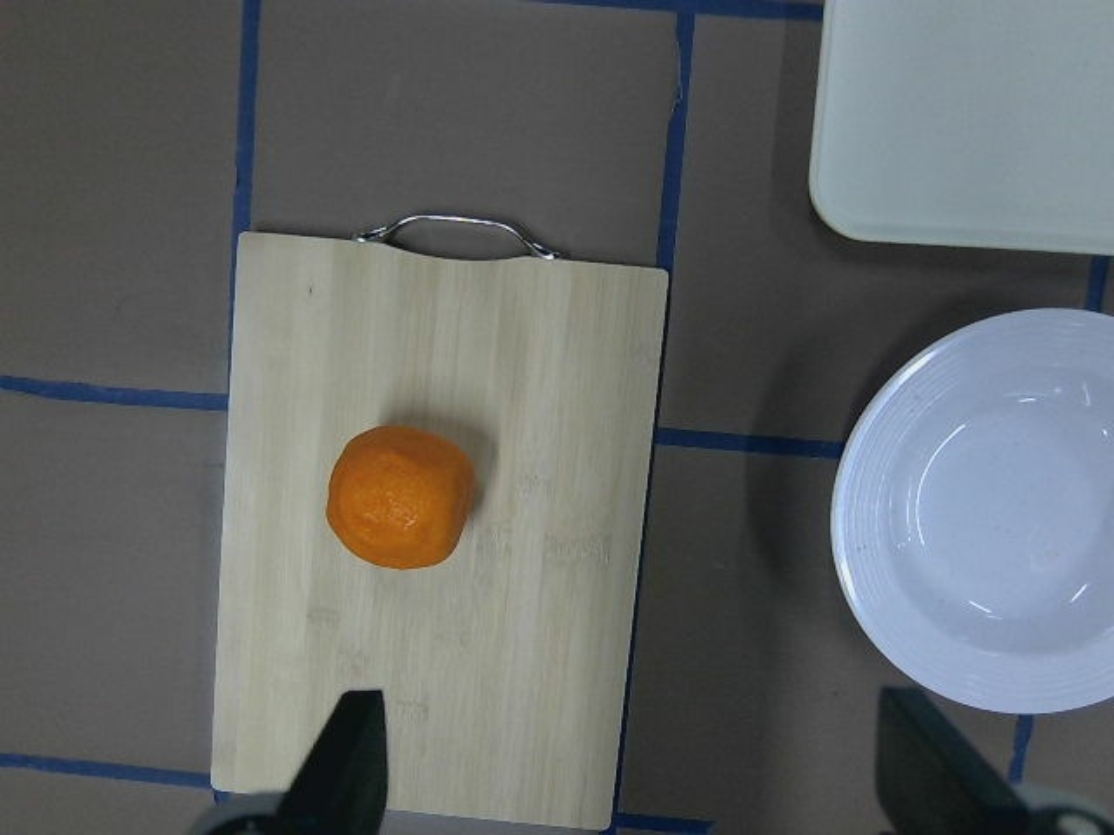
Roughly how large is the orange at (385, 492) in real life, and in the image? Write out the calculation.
True span ≈ 7.1 cm
Edge pixels: (331, 474), (465, 519)
Span in pixels = sqrt((465 - 331)^2 + (519 - 474)^2) = 141 px
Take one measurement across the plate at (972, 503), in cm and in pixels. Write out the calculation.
True span ≈ 21.2 cm
Edge pixels: (973, 326), (973, 705)
Span in pixels = 705 - 326 = 379 px
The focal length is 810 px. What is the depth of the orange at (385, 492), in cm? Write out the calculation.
Distance from the camera = focal length * true span / span in pixels = 810 * 7.1 / 141 = 40.8 cm
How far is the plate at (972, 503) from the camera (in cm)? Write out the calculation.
Distance from the camera = focal length * true span / span in pixels = 810 * 21.2 / 379 = 45.3 cm
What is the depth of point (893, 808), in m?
0.140
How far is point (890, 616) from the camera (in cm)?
44.9
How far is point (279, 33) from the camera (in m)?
0.444
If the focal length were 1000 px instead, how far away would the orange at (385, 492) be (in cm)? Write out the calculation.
Distance from the camera = focal length * true span / span in pixels = 1000 * 7.1 / 141 = 50.4 cm
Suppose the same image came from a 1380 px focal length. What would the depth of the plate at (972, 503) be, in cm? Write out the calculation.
Distance from the camera = focal length * true span / span in pixels = 1380 * 21.2 / 379 = 77.2 cm
